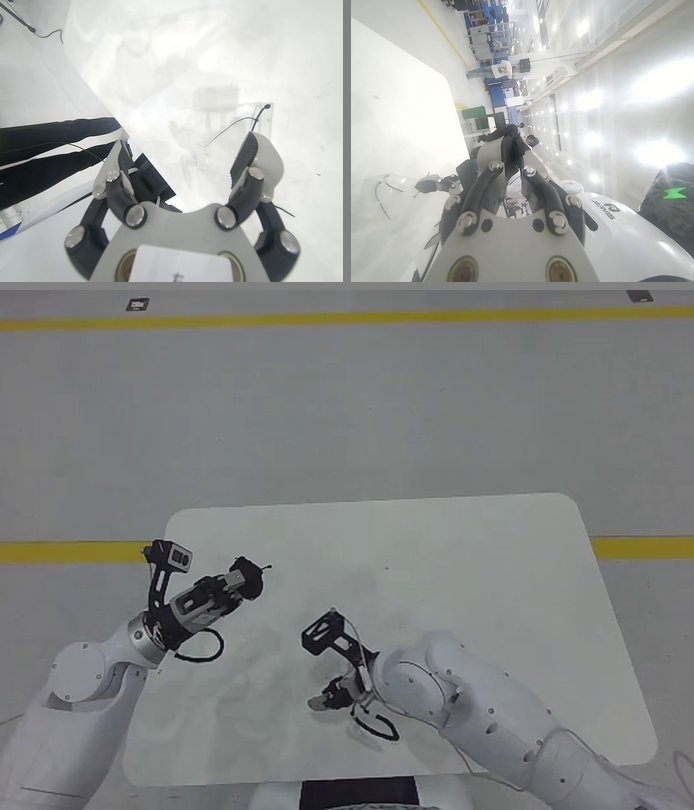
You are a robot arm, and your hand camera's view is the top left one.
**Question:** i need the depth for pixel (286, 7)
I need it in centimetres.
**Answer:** Approximately 13.8 centimetres.

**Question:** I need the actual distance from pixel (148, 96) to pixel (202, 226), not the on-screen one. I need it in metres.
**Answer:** Around 0.226 metres, point to point.

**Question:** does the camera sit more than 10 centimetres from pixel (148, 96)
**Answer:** yes

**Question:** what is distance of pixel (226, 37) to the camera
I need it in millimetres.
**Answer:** Maybe 167 millimetres.

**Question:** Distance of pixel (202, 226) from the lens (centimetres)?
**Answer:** That's 5.5 centimetres.

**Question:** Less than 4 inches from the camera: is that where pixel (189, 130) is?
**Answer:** no

